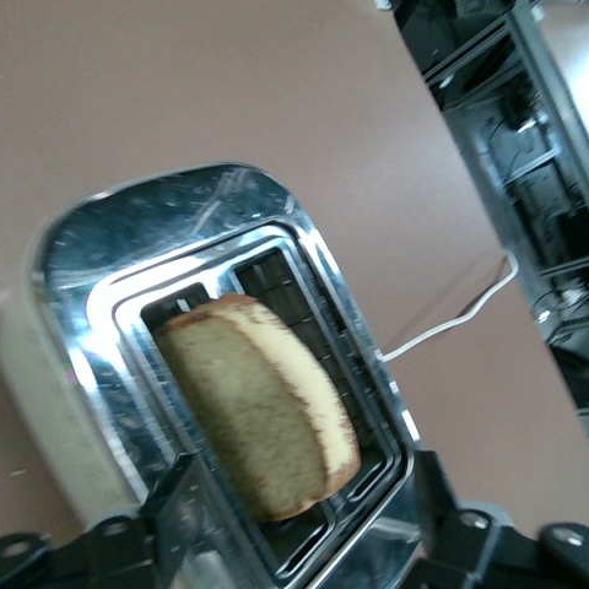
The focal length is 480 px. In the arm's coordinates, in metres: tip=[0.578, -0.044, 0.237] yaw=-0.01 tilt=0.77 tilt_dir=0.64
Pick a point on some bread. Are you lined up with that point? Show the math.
Bread: at (260, 416)
Going straight down, the gripper lands at: (233, 467)
Error right in the image ≈ 0.001 m
Error up in the image ≈ 0.020 m
Image right, in the arm's axes = (cos(yaw), sin(yaw)) = (cos(-0.01), sin(-0.01)) = (1.000, -0.010)
Image up, in the arm's axes = (-sin(yaw), cos(yaw)) = (0.010, 1.000)
Move = error right · image right + error up · image up = 0.001 · (1.000, -0.010) + 0.020 · (0.010, 1.000) = (0.001, 0.020) m
Goal = tip + move = (0.578, -0.044) + (0.001, 0.020) = (0.579, -0.024) m
Length of the move = √(0.001² + 0.020²) = 0.02002 m
Lined up (within 0.02 m)? 0.02002 ≥ 0.02, so no
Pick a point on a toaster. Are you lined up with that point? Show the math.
Toaster: at (129, 246)
Going straight down, the gripper lands at: (233, 467)
Error right in the image ≈ -0.053 m
Error up in the image ≈ 0.092 m
Image right, in the arm's axes = (cos(yaw), sin(yaw)) = (cos(-0.01), sin(-0.01)) = (1.000, -0.010)
Image up, in the arm's axes = (-sin(yaw), cos(yaw)) = (0.010, 1.000)
Move = error right · image right + error up · image up = -0.053 · (1.000, -0.010) + 0.092 · (0.010, 1.000) = (-0.052, 0.093) m
Goal = tip + move = (0.578, -0.044) + (-0.052, 0.093) = (0.526, 0.049) m
Length of the move = √((-0.052)² + 0.093²) = 0.107 m
Lined up (within 0.02 m)? 0.107 ≥ 0.02, so no
